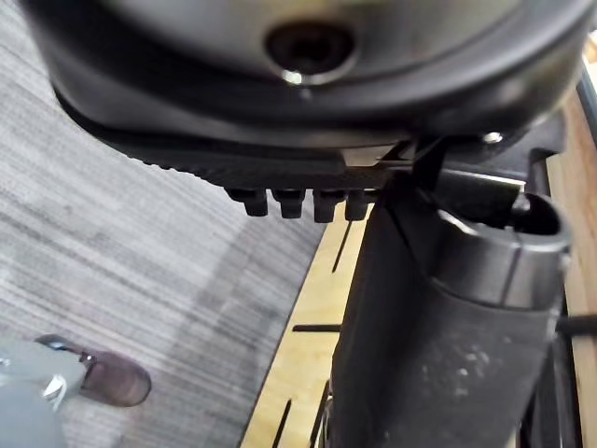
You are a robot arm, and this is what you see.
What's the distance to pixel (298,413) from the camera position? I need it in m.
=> about 0.486 meters
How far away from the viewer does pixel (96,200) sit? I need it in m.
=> about 0.567 meters
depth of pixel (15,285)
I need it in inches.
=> about 18.9 inches
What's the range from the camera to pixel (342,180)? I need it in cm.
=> about 7.6 centimeters
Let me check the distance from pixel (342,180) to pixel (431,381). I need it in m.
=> about 0.051 meters
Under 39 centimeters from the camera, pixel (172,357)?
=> nope
